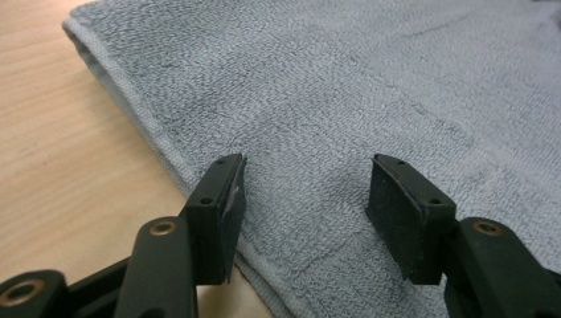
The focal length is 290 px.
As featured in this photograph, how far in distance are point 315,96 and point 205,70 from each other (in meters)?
0.051

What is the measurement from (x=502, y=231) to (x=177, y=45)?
13.4cm

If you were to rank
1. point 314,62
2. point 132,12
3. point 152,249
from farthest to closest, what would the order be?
point 314,62 → point 132,12 → point 152,249

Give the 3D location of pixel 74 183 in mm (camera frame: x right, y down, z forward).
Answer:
(-80, 9, 110)

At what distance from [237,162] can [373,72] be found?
110mm

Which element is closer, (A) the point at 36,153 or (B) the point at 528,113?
(A) the point at 36,153

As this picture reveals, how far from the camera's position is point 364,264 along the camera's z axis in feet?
0.292

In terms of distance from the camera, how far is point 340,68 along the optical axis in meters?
0.157

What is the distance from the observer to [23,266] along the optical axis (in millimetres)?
94

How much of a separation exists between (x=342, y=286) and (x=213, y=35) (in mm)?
124

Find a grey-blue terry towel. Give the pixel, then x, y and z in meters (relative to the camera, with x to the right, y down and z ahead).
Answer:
[344, 85], at (0.033, -0.038, 0.148)

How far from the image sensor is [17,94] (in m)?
0.129

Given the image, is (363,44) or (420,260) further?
(363,44)

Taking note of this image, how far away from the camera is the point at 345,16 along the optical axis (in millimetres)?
184

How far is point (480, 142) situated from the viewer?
5.64 inches

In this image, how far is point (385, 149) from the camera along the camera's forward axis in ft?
0.408

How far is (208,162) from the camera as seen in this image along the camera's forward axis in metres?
0.101

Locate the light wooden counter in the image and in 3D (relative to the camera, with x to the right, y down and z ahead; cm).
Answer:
[60, 153], at (-9.0, -0.3, 11.6)

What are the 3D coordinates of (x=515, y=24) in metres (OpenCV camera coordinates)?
(0.189, -0.108, 0.230)
